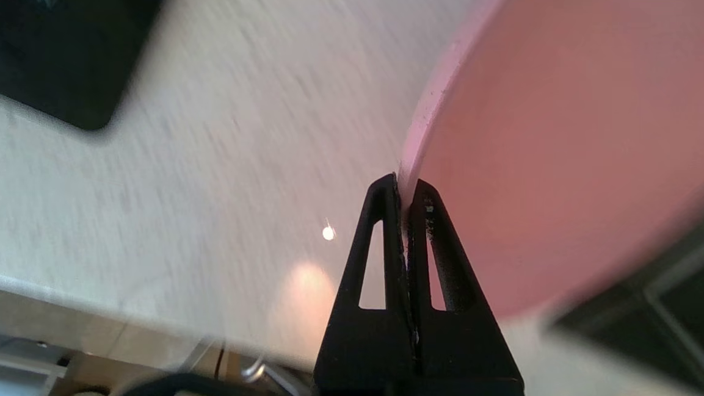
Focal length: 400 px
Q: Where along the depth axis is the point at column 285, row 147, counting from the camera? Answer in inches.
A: 7.8 inches.
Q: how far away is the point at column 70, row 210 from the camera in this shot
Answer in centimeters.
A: 18.5 centimeters.
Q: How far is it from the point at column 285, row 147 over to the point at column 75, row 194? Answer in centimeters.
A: 9.8 centimeters.
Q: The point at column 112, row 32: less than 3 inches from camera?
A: No.
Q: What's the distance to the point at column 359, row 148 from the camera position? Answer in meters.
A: 0.206 meters.
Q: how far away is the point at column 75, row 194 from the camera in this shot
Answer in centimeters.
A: 18.2 centimeters.
